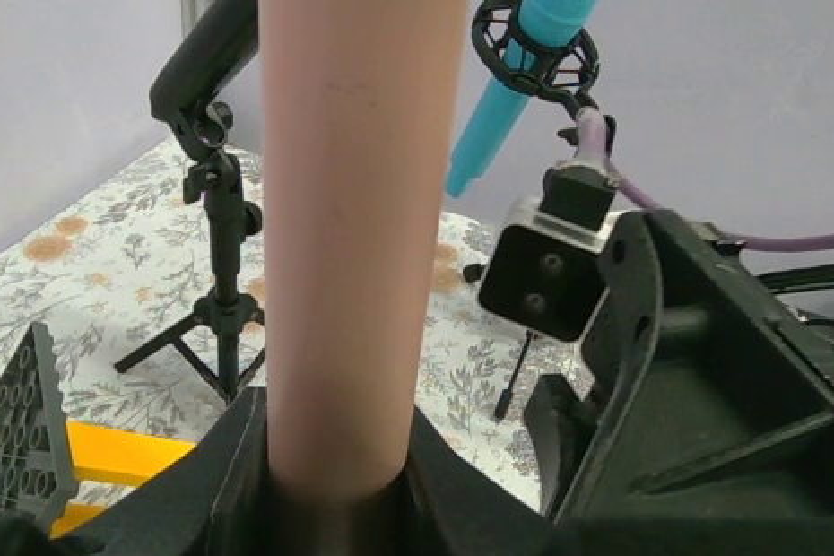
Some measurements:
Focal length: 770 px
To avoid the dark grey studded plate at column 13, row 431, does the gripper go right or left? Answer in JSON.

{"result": "right"}

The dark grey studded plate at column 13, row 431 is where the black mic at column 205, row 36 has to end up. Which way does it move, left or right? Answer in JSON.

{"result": "left"}

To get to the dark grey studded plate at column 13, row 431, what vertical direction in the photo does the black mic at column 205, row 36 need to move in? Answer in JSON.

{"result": "down"}

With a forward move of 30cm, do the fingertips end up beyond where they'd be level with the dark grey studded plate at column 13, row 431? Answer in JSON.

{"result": true}

